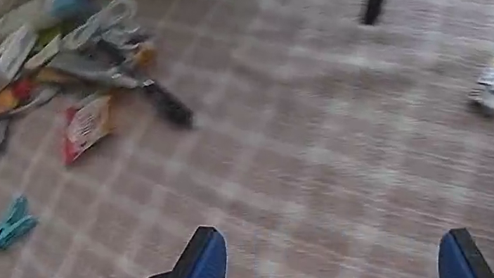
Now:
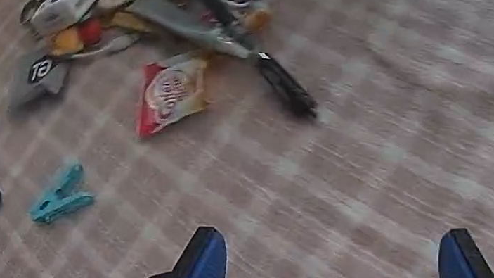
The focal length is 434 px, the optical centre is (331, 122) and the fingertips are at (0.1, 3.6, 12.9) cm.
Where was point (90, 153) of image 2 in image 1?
[30, 186]
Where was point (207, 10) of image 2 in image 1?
[108, 56]
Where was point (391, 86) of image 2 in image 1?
[250, 87]
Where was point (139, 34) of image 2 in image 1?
[59, 85]
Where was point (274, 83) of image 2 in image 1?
[159, 103]
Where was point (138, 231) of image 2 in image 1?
[71, 239]
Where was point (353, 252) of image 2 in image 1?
[230, 223]
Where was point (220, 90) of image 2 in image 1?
[122, 117]
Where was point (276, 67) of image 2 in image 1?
[160, 90]
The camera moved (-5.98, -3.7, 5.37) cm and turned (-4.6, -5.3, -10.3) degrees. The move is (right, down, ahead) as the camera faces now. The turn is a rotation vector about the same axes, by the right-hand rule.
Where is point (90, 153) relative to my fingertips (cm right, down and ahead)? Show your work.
In image 1: (30, 186)
Lens distortion: significant, but it mostly cancels in the depth
Without the rotation = (30, 186) rotated by (4.6, 5.3, 10.3) degrees = (84, 100)
Disparity in y = 100 - 153 = -53 px
Pixels from centre = 100 - 122 = -22 px
Depth = (focal length * move down - pixels from centre * move ahead) / disparity = (434 * (-3.7) - (-22) * 5.37) / (-53) = (-1605.8 - (-118.14)) / (-53) = -1487.66 / (-53) = 28.1 cm
Right of the camera ≈ -17.6 cm
Down from the camera ≈ 2.2 cm
From the fingertips = (right, down, depth) - fingertips = (-17.6, 2.2, 28.1) - (0.1, 3.6, 12.9) = (-17.7, -1.4, 15.2) cm
If I closed now, would that point be between the fingertips? no
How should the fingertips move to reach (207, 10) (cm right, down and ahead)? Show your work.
In image 1: (108, 56)
Lens distortion: too large to triangulate
Estimated depth ≈ 29.0 cm
Right of the camera ≈ -8.7 cm
Down from the camera ≈ -7.8 cm
From the fingertips = (right, down, depth) - fingertips = (-8.7, -7.8, 29.0) - (0.1, 3.6, 12.9) = (-8.8, -11.4, 16.1) cm
If I closed now, would that point be between the fingertips? no
